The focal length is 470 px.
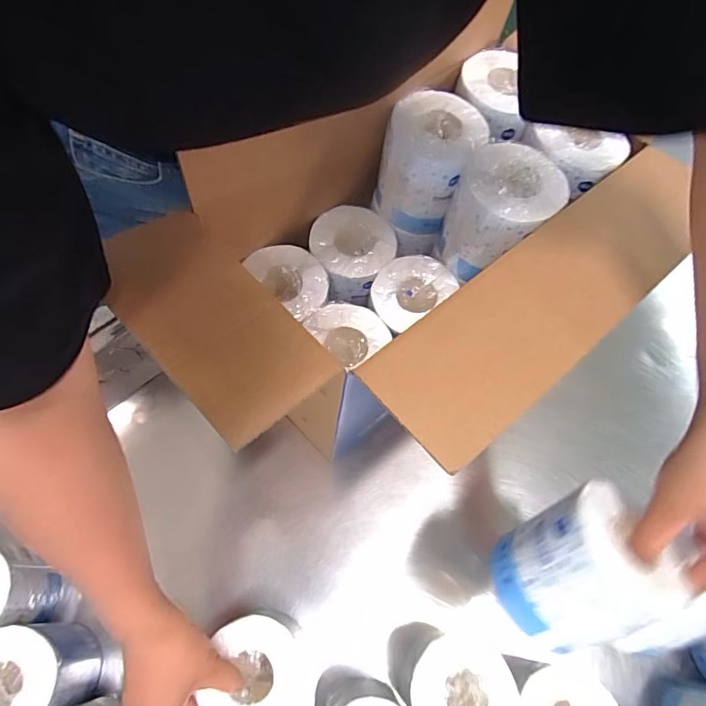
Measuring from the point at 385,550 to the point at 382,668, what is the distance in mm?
125

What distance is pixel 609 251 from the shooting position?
0.41 m

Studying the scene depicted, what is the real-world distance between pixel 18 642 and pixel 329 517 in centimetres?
33.5

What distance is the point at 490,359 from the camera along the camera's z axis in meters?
0.35

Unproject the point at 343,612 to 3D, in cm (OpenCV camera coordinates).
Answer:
(-1.1, 30.7, 55.7)

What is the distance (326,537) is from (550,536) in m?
0.32

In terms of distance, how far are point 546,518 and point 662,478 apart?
8.8 centimetres

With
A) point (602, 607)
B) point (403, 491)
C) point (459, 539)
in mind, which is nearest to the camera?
point (602, 607)

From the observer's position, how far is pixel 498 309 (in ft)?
1.22

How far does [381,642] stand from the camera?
0.55 metres

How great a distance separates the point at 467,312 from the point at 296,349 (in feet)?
0.46

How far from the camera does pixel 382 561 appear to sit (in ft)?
1.94

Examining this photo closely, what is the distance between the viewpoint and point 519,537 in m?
0.39

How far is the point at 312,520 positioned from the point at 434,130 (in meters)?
0.48

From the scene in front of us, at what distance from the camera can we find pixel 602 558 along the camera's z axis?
0.33 meters

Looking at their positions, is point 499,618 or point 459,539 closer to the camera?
point 499,618

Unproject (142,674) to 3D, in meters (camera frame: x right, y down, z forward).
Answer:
(-0.166, 0.254, 0.370)

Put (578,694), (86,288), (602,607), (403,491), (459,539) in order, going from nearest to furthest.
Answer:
(86,288) < (602,607) < (578,694) < (403,491) < (459,539)

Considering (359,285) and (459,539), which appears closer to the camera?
(359,285)

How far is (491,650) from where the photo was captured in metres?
0.46

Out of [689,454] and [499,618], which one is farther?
[499,618]

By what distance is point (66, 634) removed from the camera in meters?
0.51

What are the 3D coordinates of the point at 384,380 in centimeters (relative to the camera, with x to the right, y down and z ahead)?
(2.2, 2.0, 33.6)
